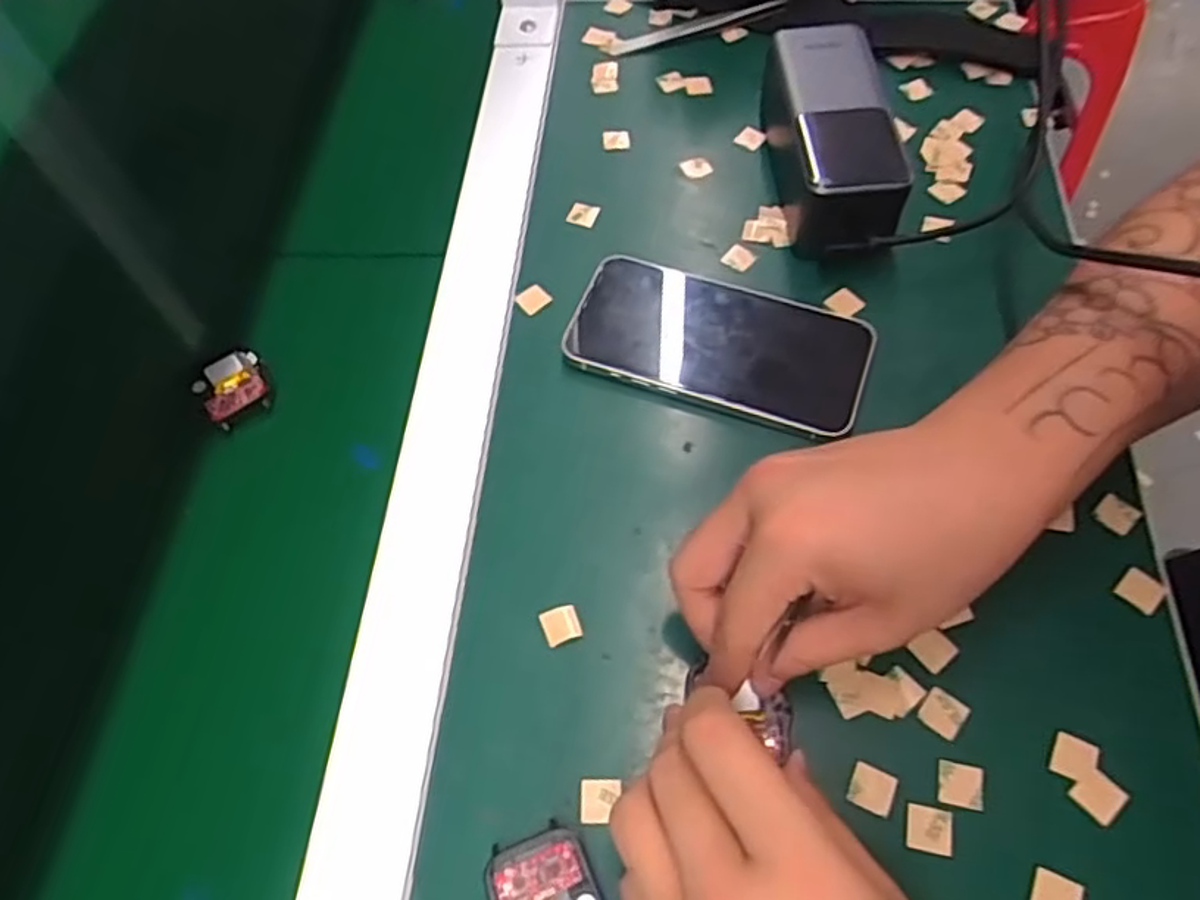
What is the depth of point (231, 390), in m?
0.413
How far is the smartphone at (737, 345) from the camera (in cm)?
41.5
